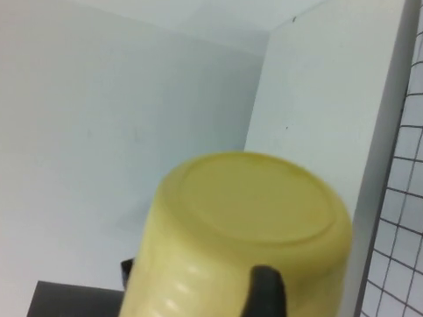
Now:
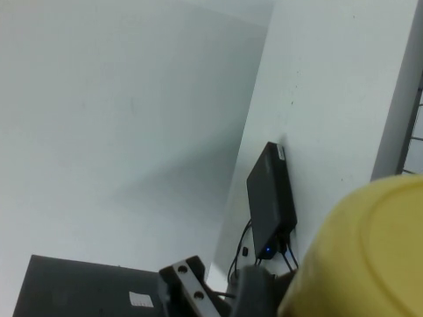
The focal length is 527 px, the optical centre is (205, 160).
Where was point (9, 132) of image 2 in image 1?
[16, 163]
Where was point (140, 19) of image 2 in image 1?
[141, 52]
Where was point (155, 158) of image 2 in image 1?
[158, 184]
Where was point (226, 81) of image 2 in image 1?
[225, 108]
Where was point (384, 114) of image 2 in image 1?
[370, 136]
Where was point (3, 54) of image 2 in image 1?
[10, 88]
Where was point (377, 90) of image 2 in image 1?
[363, 114]
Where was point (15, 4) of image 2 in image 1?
[22, 41]
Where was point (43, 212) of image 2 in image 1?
[49, 239]
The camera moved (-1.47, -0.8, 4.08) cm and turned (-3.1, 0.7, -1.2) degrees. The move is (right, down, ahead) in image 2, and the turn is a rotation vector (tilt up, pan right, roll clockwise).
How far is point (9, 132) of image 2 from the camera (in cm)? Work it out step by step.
Match in image 1: (16, 163)
Lens distortion: small
Without the rotation = (16, 163) rotated by (3.1, -0.7, 1.2) degrees = (9, 130)
Shift in y = 130 - 132 = -2 px, too small to triangulate
Depth ≈ 126.5 cm
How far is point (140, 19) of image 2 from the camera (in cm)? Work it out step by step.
Match in image 1: (141, 52)
Lens distortion: small
Without the rotation = (141, 52) rotated by (3.1, -0.7, 1.2) degrees = (136, 20)
Shift in x = 136 - 140 = -4 px, too small to triangulate
Depth ≈ 133.7 cm
